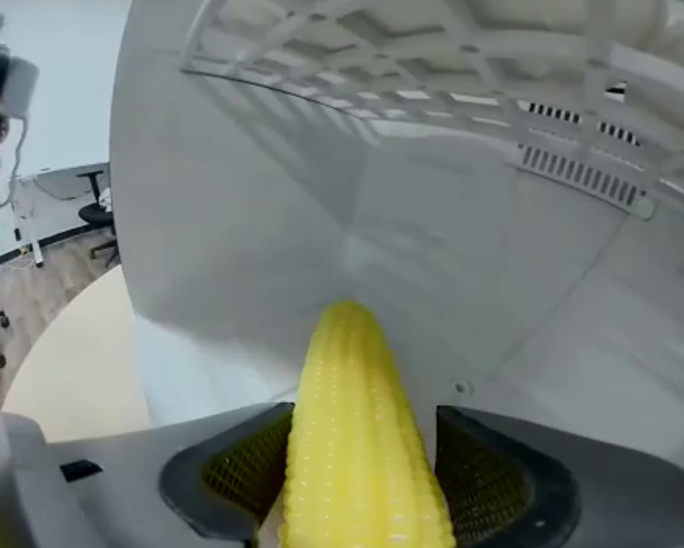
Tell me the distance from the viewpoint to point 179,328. It's about 14.4 cm away.
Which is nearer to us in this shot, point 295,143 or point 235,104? The closer one is point 235,104.
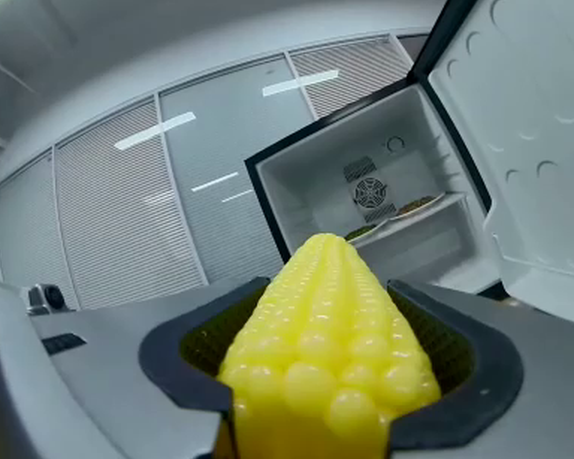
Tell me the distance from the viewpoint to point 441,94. It's about 25.0 cm away.
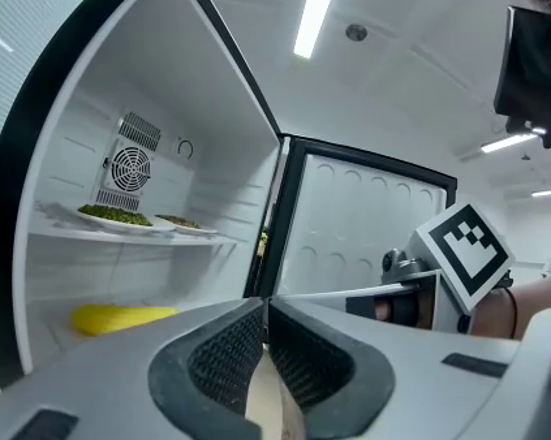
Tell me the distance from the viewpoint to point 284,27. It's about 190.9 cm away.
